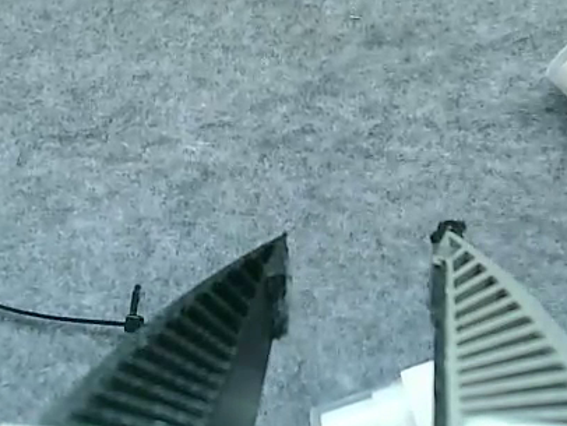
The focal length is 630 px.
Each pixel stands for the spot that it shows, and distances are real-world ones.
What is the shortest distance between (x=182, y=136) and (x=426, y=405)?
0.361 feet

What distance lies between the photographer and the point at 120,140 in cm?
20.8

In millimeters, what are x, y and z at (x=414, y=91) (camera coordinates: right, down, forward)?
(40, -37, 188)

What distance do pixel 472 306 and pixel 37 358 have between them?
0.473ft

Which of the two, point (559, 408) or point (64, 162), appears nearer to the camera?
point (559, 408)

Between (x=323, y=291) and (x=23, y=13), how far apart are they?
15.2cm

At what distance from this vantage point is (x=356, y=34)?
19.7cm

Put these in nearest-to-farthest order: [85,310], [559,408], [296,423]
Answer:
[559,408]
[296,423]
[85,310]

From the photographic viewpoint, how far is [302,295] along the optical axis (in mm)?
183

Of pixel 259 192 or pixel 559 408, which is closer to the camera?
pixel 559 408

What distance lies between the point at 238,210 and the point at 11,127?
8.9cm

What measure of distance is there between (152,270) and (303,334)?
0.167 feet

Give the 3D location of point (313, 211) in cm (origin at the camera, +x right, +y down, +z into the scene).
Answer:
(0.9, 0.0, 18.7)

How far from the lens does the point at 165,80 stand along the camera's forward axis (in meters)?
0.210

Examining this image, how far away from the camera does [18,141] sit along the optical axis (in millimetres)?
218

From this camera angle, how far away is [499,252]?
0.566ft

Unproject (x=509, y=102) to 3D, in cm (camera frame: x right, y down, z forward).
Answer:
(6.6, -3.2, 18.1)

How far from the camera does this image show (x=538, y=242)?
0.560 feet

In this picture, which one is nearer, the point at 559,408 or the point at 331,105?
the point at 559,408

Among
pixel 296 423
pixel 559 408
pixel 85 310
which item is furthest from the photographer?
pixel 85 310

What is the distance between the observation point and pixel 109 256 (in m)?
0.200

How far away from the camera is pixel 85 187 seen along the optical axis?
0.207 meters

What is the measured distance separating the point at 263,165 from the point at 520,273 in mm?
81
